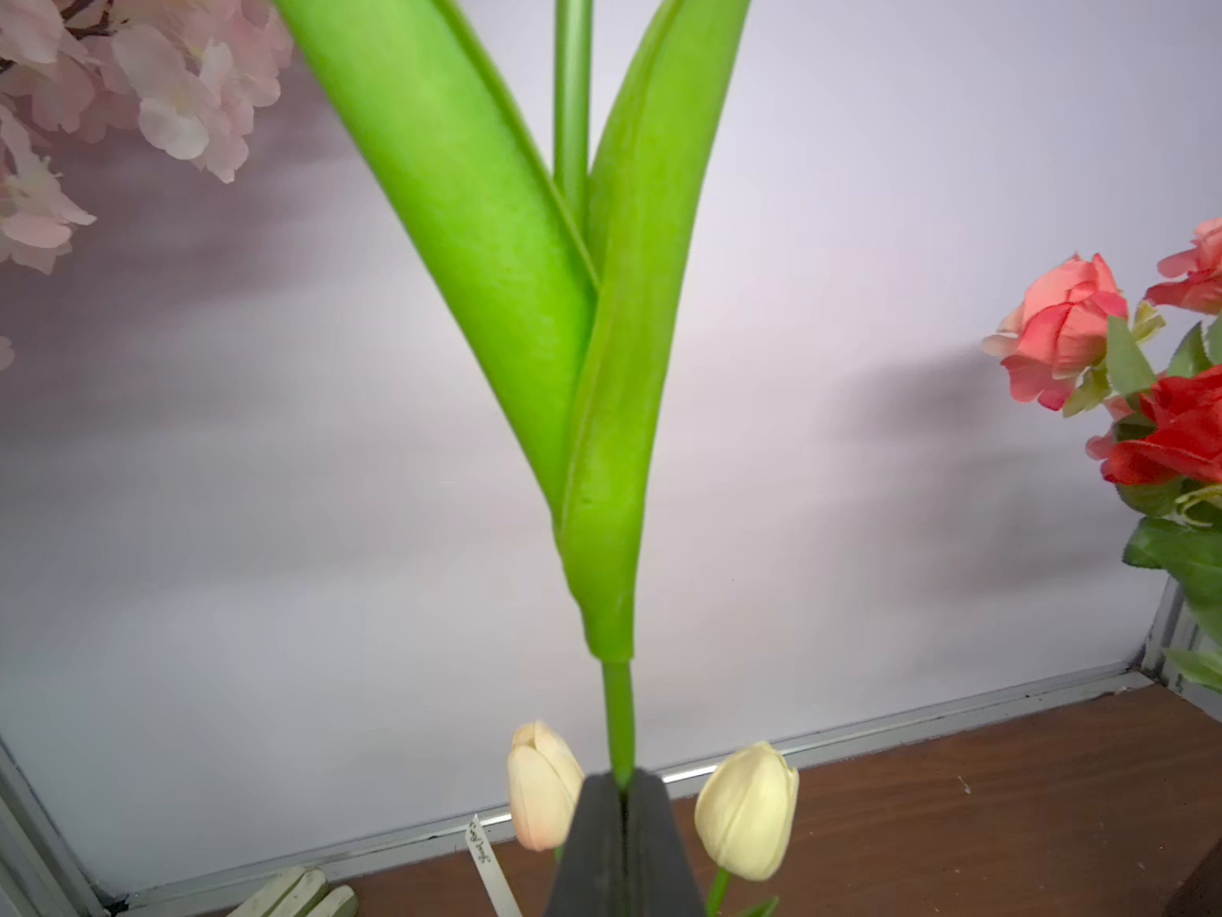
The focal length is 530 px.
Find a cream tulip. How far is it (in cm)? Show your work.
Position in the image: (746, 803)
Edges: (701, 791), (791, 823)
Size in the image = sqrt((791 - 701)^2 + (823 - 791)^2) = 96 px
True size: about 3.3 cm
Depth = focal length * true size / size in the image = 530 * 3.3 / 96 = 18.2 cm
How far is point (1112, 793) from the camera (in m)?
0.50
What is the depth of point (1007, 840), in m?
0.47
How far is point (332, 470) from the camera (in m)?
0.41
